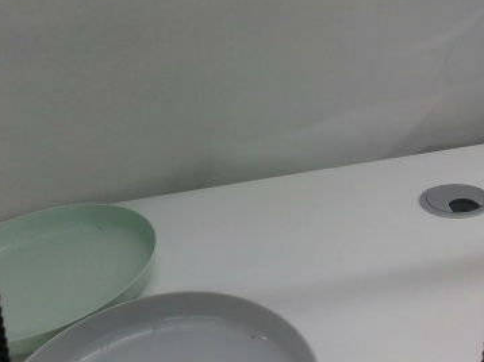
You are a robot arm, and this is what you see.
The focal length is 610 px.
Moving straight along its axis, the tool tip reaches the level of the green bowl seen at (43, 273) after 0.351 m.
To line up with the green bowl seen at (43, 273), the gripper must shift left.
